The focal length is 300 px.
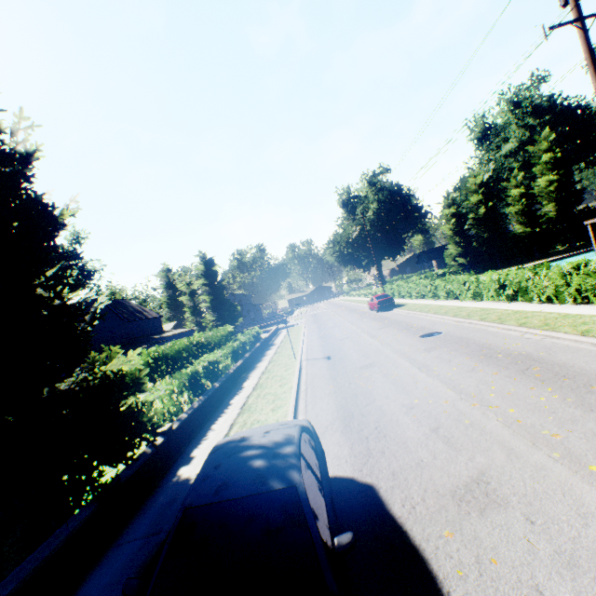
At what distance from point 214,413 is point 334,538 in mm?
9641

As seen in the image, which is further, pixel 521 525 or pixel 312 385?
pixel 312 385

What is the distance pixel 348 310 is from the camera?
41438mm

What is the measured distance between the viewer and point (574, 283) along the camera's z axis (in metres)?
12.0

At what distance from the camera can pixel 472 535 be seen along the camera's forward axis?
3.74 m

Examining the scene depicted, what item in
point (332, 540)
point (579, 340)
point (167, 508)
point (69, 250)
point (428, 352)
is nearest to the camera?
point (332, 540)

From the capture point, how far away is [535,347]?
30.5 feet

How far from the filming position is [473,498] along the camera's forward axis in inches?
169

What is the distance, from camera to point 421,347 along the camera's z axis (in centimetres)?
1279

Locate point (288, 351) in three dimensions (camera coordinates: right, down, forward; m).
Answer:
(-0.69, 3.75, 20.89)

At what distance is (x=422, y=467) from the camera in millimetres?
5273

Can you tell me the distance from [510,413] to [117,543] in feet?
26.0

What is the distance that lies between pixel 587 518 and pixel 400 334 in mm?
13169

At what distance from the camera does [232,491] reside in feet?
10.8

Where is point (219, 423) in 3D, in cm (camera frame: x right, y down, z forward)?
(-269, 429, 1020)

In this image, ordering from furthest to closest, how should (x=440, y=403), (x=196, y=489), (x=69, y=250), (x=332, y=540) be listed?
(x=69, y=250)
(x=440, y=403)
(x=196, y=489)
(x=332, y=540)

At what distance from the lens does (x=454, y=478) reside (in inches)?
189

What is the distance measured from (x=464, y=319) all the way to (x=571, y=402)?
997cm

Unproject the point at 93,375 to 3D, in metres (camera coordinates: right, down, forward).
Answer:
(-5.12, 1.95, 7.46)

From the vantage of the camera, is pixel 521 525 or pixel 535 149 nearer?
pixel 521 525

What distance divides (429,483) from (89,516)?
5.97 meters

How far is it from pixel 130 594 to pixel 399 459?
455 cm

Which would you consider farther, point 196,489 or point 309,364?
point 309,364
